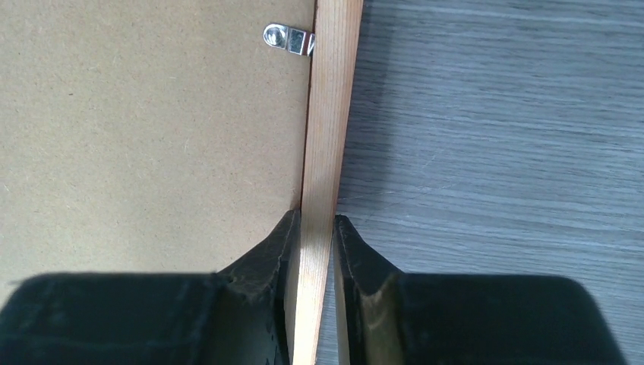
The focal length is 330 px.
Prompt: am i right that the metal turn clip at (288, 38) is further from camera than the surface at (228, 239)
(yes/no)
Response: no

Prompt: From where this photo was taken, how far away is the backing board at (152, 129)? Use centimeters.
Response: About 14.8 centimeters.

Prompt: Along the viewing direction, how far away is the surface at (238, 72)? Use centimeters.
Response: Its depth is about 13.2 centimeters.

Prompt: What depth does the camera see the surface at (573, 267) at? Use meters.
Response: About 0.160 meters from the camera.

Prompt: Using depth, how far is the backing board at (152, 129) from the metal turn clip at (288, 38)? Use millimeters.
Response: roughly 76 millimeters

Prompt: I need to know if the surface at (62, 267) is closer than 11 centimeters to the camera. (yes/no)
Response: no

